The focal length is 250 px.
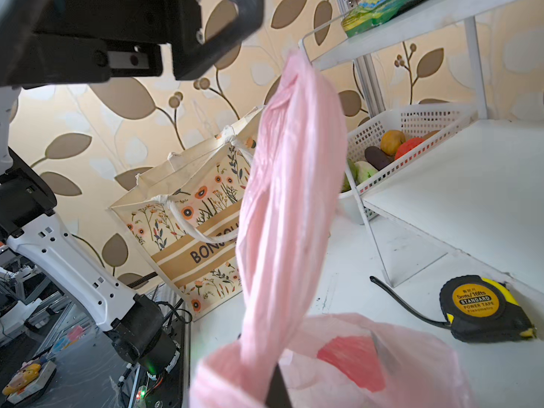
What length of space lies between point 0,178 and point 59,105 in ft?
1.025

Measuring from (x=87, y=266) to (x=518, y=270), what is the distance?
0.506 meters

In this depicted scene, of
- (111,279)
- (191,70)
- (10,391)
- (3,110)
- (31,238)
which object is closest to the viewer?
(191,70)

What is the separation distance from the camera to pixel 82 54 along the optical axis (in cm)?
12.2

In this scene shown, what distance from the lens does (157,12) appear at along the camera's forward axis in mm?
156

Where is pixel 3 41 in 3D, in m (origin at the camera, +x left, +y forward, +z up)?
(0.087, 0.074, 0.049)

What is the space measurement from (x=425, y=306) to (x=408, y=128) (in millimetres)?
505

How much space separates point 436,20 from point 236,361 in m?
0.180

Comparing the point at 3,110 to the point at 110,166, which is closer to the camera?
the point at 3,110

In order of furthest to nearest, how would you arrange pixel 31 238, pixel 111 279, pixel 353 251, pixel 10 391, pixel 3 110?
pixel 10 391 → pixel 353 251 → pixel 111 279 → pixel 31 238 → pixel 3 110

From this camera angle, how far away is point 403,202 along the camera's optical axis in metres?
0.301

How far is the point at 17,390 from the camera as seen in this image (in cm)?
56.1

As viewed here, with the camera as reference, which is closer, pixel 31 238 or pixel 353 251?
pixel 31 238

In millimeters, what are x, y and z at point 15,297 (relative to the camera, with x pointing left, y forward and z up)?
(1135, 1021, -389)

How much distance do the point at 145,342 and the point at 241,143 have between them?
1.206 ft

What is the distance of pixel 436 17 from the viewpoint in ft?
0.456

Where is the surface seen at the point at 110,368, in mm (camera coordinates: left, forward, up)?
(372, 546, -353)

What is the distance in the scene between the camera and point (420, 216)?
272mm

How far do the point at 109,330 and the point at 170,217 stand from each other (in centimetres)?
20.5

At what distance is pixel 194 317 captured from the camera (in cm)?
56.0

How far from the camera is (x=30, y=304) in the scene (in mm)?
1043

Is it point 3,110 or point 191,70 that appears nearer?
point 191,70

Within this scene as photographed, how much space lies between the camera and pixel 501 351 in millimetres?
291
